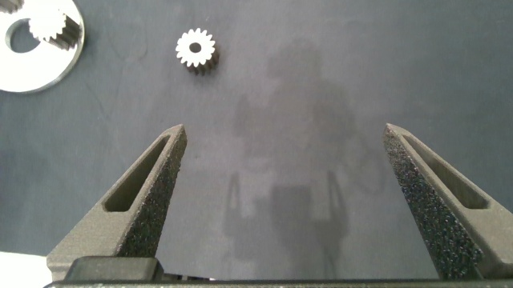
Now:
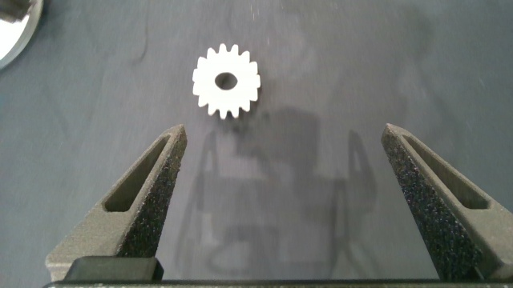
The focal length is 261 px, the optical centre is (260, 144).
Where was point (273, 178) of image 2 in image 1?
[237, 106]
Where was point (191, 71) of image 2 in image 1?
[176, 55]
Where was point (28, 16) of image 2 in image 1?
[78, 45]
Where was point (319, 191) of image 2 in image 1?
[268, 107]
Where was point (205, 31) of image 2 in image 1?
[181, 32]
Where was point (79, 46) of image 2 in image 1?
[107, 57]
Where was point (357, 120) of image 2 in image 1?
[280, 60]
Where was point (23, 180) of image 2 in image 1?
[75, 146]
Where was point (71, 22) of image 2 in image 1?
[101, 45]
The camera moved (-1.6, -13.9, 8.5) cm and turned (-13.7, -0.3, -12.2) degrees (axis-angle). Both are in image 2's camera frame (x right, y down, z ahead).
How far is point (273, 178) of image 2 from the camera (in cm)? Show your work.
Match in image 1: (237, 106)
Lens distortion: small
Corrected for the turn = (237, 106) rotated by (13.7, 0.3, 12.2) degrees = (253, 35)
Parallax in y = 35 - 178 = -143 px
Pixels from centre = 35 - 144 = -109 px
Depth = (focal length · move down - pixels from centre · move ahead) / parallax = (261 · (-13.9) - (-109) · 8.5) / (-143) = (-3627.9 - (-926.5)) / (-143) = -2701.4 / (-143) = 18.9 cm
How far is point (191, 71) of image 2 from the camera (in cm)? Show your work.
Match in image 1: (176, 55)
Lens distortion: small
Corrected for the turn = (176, 55) rotated by (13.7, 0.3, 12.2) degrees = (197, -41)
Parallax in y = -41 - 71 = -112 px
Pixels from centre = -41 - 144 = -185 px
Depth = (focal length · move down - pixels from centre · move ahead) / parallax = (261 · (-13.9) - (-185) · 8.5) / (-112) = (-3627.9 - (-1572.5)) / (-112) = -2055.4 / (-112) = 18.4 cm
